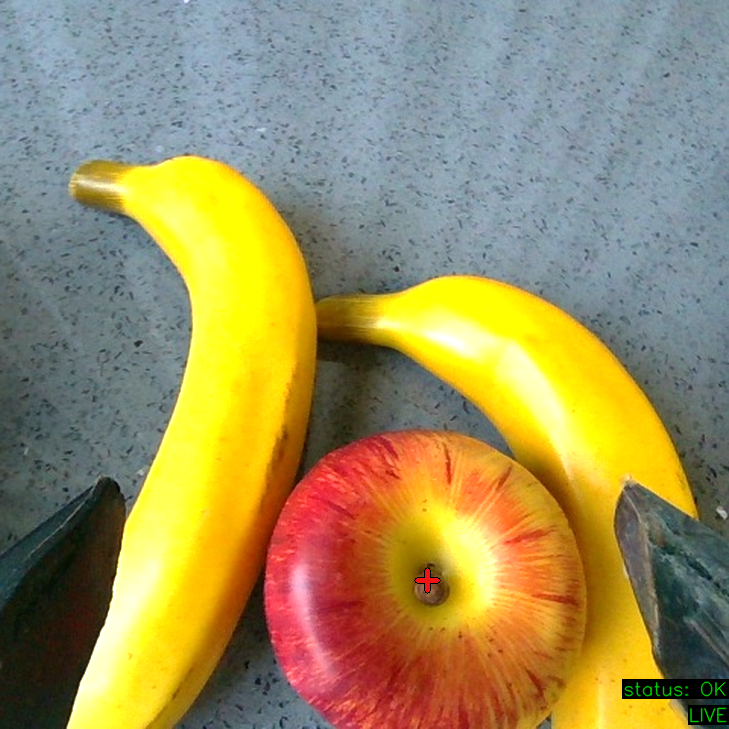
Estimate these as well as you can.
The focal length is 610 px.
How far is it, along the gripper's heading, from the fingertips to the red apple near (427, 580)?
0.8 centimeters
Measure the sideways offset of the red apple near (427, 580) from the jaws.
1.5 centimeters right
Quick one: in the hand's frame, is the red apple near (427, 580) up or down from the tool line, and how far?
2.9 centimeters down
